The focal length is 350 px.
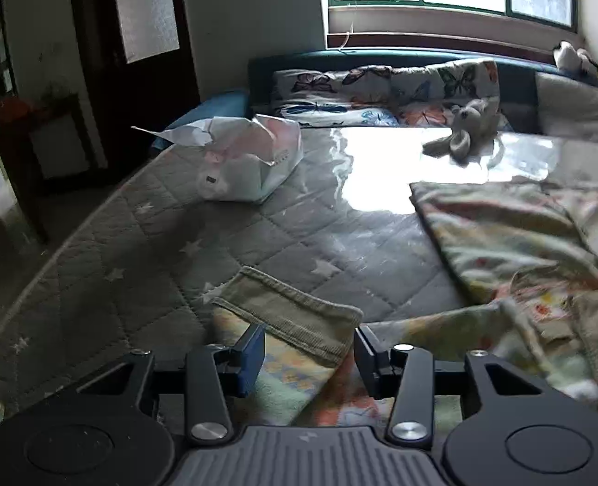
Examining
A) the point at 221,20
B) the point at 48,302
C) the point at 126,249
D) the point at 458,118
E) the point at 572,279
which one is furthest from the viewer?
the point at 221,20

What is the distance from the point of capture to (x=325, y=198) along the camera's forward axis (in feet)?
1.14

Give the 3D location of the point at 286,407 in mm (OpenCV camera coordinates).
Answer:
(-7, 82, 158)

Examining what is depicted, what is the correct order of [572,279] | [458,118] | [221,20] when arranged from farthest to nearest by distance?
[221,20]
[458,118]
[572,279]

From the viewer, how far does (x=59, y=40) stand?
1661mm

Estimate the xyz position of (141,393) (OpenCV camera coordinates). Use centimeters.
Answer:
(-3.8, 3.6, 7.0)

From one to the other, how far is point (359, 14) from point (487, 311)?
7.867 ft

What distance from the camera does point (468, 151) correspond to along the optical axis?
15.96 inches

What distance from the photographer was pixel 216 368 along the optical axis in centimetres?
8.7

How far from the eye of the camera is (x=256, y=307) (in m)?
0.23

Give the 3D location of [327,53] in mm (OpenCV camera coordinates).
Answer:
(139, -968, 1565)

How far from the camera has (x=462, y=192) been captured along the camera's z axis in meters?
0.32

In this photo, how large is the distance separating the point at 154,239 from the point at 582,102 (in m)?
2.06

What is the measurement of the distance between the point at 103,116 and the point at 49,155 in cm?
68.2

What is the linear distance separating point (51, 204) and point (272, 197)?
9.026 ft

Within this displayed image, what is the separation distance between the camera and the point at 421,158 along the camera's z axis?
16.26 inches

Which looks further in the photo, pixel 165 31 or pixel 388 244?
pixel 165 31

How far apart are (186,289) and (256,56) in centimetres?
181.5

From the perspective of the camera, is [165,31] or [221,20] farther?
[165,31]

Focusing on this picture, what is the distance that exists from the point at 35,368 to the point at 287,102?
1584 millimetres

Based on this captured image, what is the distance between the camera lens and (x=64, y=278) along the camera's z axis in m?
0.28

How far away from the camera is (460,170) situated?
1.252 ft
